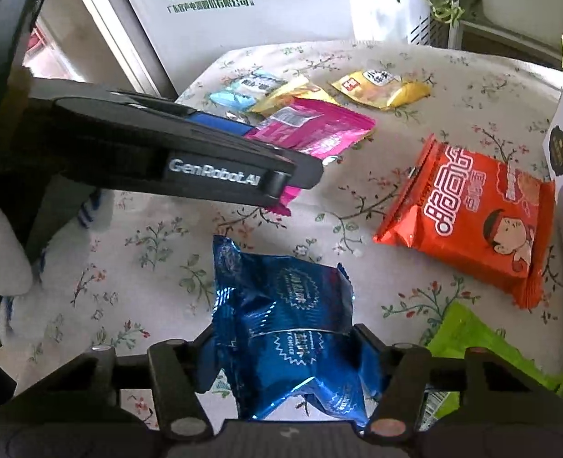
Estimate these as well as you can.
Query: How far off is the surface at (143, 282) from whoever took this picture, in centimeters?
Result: 22.9 centimeters
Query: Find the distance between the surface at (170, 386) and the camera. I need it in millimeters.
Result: 69 millimeters
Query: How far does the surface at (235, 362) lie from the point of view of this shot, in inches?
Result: 4.3 inches
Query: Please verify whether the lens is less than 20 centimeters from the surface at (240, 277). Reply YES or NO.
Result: YES
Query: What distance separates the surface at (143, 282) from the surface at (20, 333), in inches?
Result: 5.0 inches
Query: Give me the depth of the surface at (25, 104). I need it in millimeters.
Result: 74 millimeters
